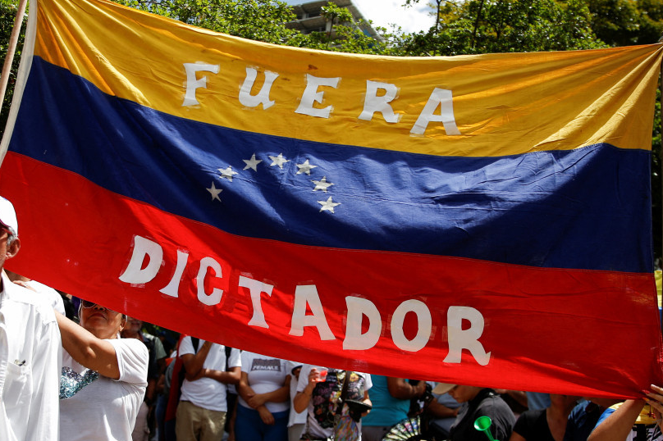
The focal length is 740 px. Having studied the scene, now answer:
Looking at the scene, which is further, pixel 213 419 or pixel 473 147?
pixel 213 419

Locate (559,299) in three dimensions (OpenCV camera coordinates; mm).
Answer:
(1022, 361, 3458)

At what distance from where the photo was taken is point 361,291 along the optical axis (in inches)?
138

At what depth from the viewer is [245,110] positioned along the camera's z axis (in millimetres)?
3755

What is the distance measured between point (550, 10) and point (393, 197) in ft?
33.8

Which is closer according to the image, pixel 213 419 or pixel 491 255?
pixel 491 255

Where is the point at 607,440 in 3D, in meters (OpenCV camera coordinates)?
(1.19, 0.96, 3.29)

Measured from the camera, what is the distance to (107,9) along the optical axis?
3.72 m

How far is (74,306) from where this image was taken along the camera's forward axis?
5146mm

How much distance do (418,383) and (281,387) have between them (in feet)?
4.21

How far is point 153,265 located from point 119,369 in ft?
2.41

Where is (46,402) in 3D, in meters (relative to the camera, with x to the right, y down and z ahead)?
(-1.14, 0.72, 2.84)

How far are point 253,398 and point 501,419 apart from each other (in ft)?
8.60

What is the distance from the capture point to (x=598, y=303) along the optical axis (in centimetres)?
344

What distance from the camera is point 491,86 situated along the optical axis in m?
3.85

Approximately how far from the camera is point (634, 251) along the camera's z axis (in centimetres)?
349

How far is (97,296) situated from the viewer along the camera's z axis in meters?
3.30

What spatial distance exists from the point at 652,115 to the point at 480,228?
96cm

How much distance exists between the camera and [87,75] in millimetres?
3552

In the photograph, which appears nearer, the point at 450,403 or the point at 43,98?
the point at 43,98

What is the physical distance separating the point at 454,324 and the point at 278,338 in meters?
0.81
